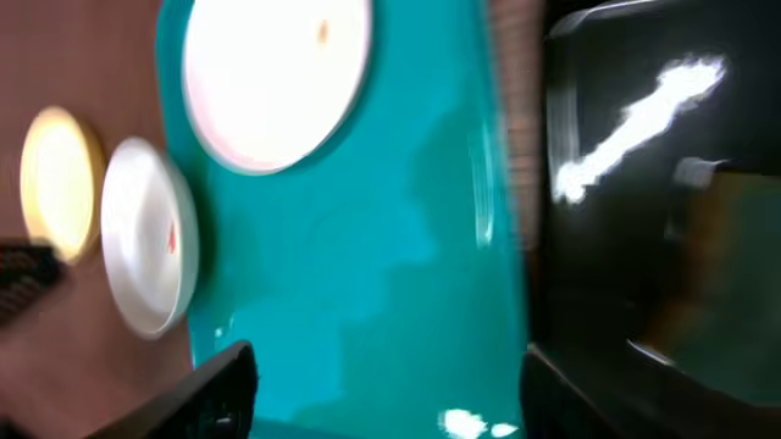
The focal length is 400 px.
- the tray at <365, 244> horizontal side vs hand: left
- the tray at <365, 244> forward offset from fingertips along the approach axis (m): 0.182
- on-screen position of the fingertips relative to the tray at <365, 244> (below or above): below
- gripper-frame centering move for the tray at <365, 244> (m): 0.017 left, 0.066 down
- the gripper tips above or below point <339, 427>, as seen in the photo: above
